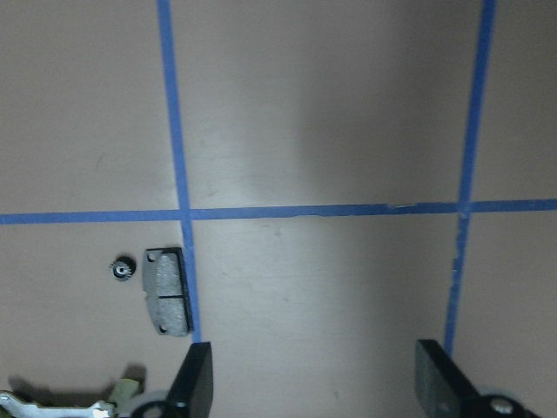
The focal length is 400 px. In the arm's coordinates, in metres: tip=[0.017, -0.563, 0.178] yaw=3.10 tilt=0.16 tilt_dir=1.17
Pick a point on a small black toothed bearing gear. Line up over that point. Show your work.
Small black toothed bearing gear: pixel (123, 267)
Where the gripper would land: (309, 216)
Gap right in the picture ≈ -0.169 m
Gap up in the picture ≈ -0.046 m
Picture right, in the arm's axes = (cos(yaw), sin(yaw)) = (cos(3.10), sin(3.10)) = (-0.999, 0.042)
Picture up, in the arm's axes = (-sin(yaw), cos(yaw)) = (-0.042, -0.999)
Move = gap right × picture right + gap up × picture up = -0.169 × (-0.999, 0.042) + (-0.046) × (-0.042, -0.999) = (0.171, 0.039) m
New position = tip + move = (0.017, -0.563) + (0.171, 0.039) = (0.188, -0.524) m
Distance to move = √(0.171² + 0.039²) = 0.175 m
Already lined up (within 0.02 m)? 0.175 ≥ 0.02, so no
